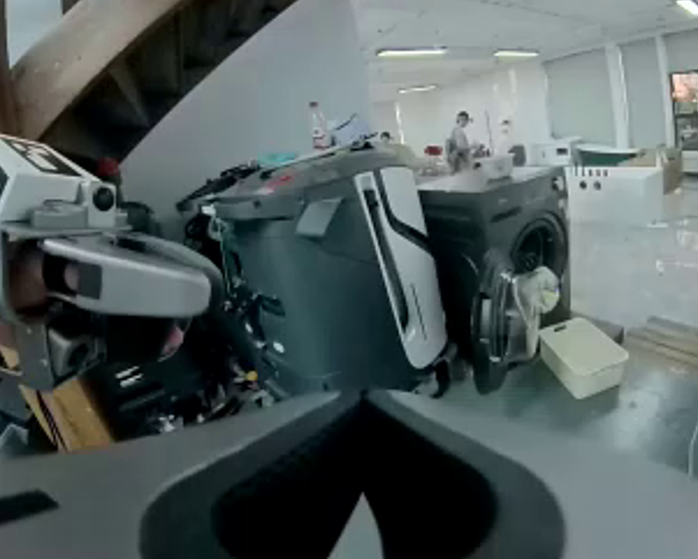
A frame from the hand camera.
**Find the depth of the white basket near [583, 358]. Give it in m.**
~1.27 metres

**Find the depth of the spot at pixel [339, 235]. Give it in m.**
~1.02 metres

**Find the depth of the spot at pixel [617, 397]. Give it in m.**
~1.19 metres

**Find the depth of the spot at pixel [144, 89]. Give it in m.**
~1.49 metres

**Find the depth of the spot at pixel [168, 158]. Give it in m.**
~1.85 metres

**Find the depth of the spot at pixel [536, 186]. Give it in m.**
~1.29 metres

